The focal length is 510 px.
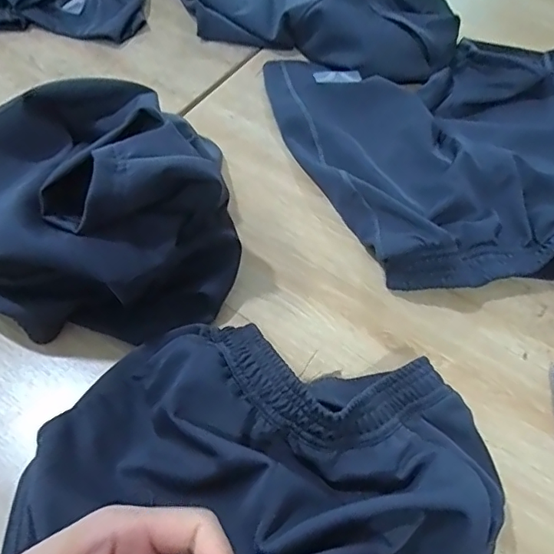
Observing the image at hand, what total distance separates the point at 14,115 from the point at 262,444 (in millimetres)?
300

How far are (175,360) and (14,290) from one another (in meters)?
0.138

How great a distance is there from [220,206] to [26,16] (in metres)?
0.439

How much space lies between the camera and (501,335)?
44.1cm

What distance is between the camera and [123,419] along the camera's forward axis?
0.366 meters

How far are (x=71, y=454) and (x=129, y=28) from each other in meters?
0.525

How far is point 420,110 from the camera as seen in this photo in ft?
1.767

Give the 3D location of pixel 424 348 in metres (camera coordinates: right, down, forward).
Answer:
(0.126, 0.061, 0.431)

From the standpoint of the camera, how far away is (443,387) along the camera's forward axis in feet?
1.235

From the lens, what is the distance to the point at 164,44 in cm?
64.7

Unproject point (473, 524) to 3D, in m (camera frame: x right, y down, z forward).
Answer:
(0.117, 0.147, 0.298)

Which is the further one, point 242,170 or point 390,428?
point 242,170

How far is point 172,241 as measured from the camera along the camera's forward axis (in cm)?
39.4

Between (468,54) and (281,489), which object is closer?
(281,489)

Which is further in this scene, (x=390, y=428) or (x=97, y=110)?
(x=97, y=110)

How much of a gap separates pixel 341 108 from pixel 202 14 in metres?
0.225

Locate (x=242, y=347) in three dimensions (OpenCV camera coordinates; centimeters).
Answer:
(-2.6, 5.2, 37.6)

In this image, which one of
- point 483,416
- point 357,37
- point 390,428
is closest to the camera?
point 390,428

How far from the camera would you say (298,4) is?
608 millimetres

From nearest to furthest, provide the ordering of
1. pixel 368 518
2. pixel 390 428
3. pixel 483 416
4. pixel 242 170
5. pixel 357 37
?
pixel 368 518
pixel 390 428
pixel 483 416
pixel 242 170
pixel 357 37

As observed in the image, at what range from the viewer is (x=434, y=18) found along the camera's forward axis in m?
0.613

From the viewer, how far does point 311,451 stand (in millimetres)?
353

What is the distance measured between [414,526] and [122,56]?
1.960 ft
